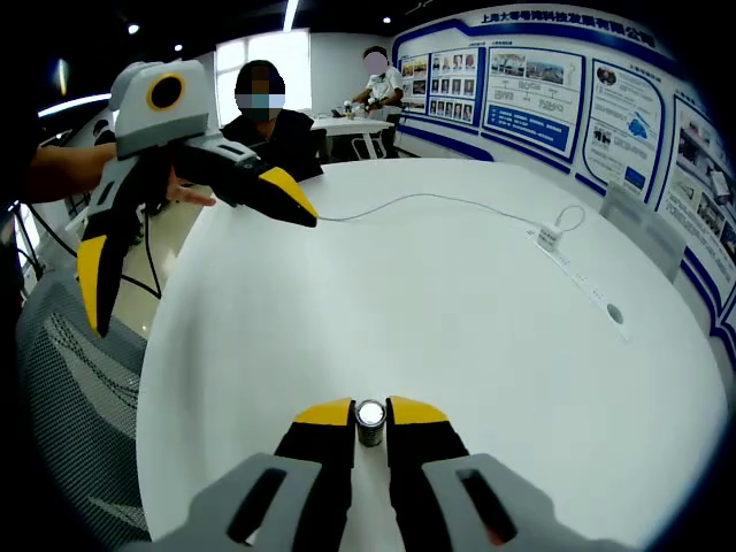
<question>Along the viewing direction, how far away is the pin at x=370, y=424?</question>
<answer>10.2 centimetres</answer>
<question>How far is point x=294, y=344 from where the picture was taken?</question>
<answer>20.1 centimetres</answer>
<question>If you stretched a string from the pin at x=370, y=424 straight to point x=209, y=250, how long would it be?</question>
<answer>34.6 centimetres</answer>
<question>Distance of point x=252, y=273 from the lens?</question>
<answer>27.0 centimetres</answer>
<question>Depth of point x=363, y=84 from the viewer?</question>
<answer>327.7 centimetres</answer>
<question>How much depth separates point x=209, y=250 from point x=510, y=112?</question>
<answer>135.8 centimetres</answer>
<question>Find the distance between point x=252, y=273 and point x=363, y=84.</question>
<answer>468.3 centimetres</answer>
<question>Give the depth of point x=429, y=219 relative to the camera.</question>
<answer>37.6 centimetres</answer>
